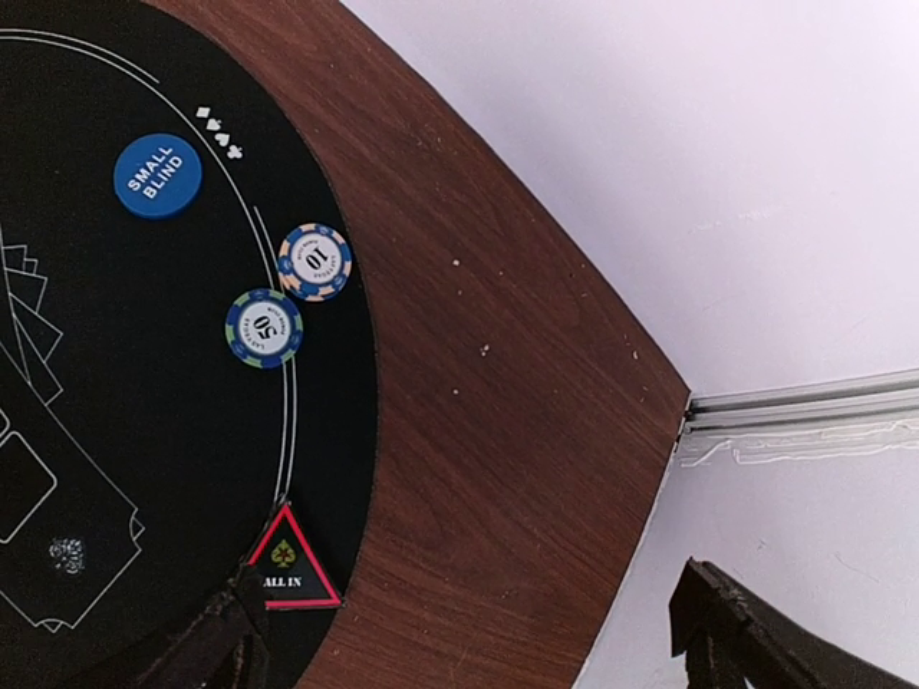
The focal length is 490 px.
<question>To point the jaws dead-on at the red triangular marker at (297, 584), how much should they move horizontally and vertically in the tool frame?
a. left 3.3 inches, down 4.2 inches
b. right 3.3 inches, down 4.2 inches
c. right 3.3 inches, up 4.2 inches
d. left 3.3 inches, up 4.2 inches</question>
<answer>a. left 3.3 inches, down 4.2 inches</answer>
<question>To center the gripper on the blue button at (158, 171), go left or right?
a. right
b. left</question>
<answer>b. left</answer>
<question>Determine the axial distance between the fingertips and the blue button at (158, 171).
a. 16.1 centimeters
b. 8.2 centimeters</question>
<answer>a. 16.1 centimeters</answer>
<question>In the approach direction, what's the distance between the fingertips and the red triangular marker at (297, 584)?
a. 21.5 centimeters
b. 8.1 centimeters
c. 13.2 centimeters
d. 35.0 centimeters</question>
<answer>b. 8.1 centimeters</answer>
